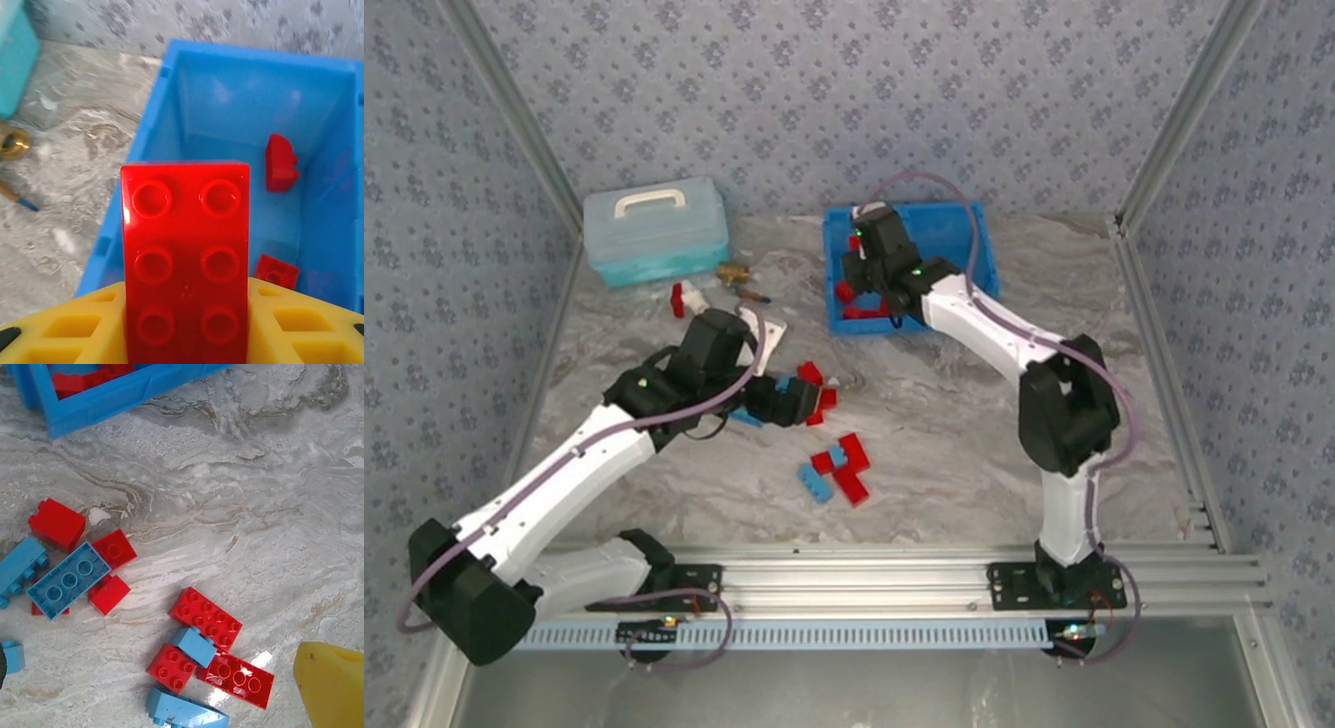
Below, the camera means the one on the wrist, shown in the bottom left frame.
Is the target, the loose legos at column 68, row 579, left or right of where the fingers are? left
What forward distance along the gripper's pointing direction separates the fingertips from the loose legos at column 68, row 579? 0.143 m
